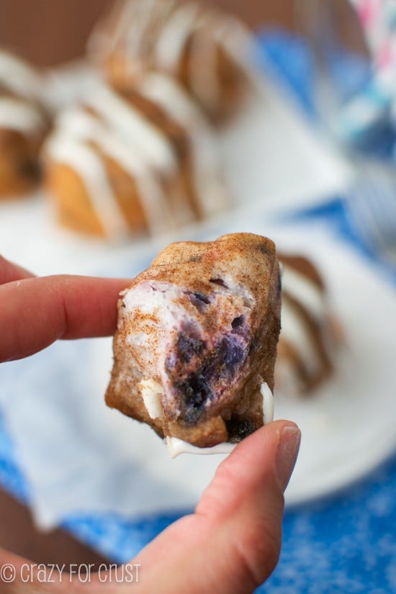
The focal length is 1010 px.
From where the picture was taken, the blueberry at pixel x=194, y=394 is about 0.233 m away.
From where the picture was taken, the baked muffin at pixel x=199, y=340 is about 0.234 m away.
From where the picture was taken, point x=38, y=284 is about 0.255 m away.
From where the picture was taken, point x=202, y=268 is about 0.241 m away.
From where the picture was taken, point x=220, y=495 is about 0.228 m away.
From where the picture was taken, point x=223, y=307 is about 0.236 m away.
